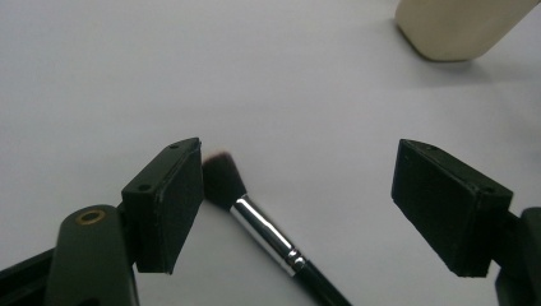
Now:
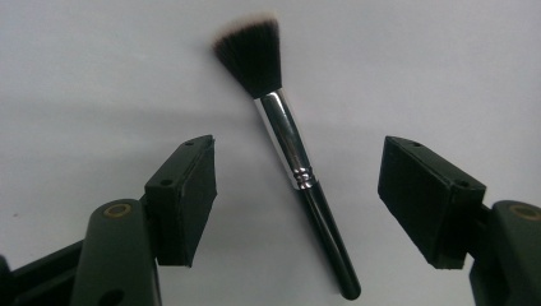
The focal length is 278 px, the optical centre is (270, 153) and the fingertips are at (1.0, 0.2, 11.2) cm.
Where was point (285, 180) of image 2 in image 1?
[279, 271]
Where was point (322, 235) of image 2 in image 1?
out of view
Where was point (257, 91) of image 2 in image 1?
[229, 201]
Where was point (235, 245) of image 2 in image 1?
out of view
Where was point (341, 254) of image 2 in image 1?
out of view
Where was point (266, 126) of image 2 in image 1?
[248, 231]
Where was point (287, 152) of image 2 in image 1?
[274, 246]
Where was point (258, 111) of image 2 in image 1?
[236, 219]
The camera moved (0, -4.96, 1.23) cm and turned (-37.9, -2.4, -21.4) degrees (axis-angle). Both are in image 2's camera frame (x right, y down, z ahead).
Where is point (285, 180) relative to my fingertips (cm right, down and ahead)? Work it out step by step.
In image 1: (279, 271)
Lens distortion: small
Corrected for the turn = (279, 271) rotated by (37.9, 2.4, 21.4) degrees = (283, 81)
Parallax in y = 81 − 180 = -99 px
Pixels from centre = 81 − 153 = -72 px
Depth = (focal length × move down − pixels from centre × move ahead) / parallax = (278 × (-4.96) − (-72) × 1.23) / (-99) = (-1378.88 − (-88.56)) / (-99) = -1290.32 / (-99) = 13.0 cm
Right of the camera = (x − centre x) × depth / focal length = (285 − 270) × 13.0 / 278 = 0.7 cm
Down from the camera = (y − centre y) × depth / focal length = (180 − 153) × 13.0 / 278 = 1.3 cm
Offset = (right, down, depth) − fingertips = (0.7, 1.3, 13.0) − (1.0, 0.2, 11.2) = (-0.3, 1.1, 1.8) cm
Between the fingers? maybe
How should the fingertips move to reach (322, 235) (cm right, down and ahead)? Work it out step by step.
In image 1: out of view, so can't triangulate
Depth by eye ≈ 13.8 cm
Right of the camera = (x − centre x) × depth / focal length = (322 − 270) × 13.8 / 278 = 2.6 cm
Down from the camera = (y − centre y) × depth / focal length = (235 − 153) × 13.8 / 278 = 4.1 cm
Offset = (right, down, depth) − fingertips = (2.6, 4.1, 13.8) − (1.0, 0.2, 11.2) = (1.6, 3.9, 2.6) cm
Between the fingers? no
